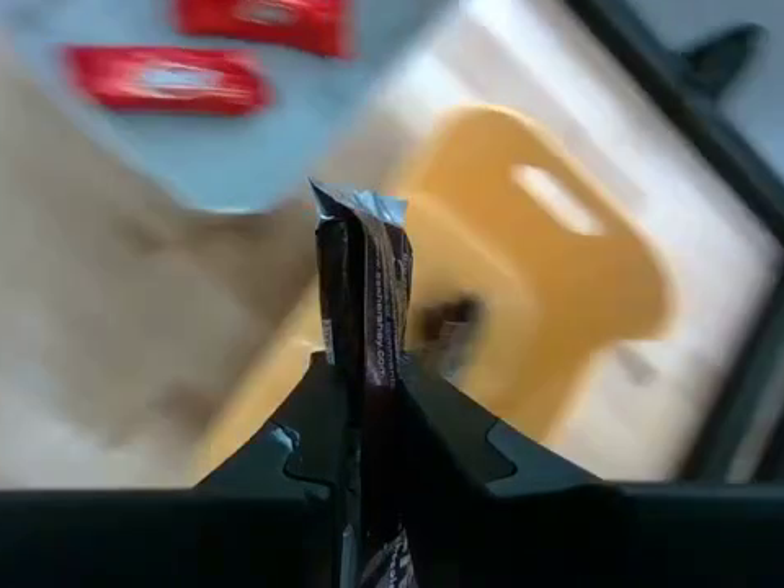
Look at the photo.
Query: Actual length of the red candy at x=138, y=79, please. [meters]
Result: 0.084
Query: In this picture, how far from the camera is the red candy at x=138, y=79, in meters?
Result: 0.233
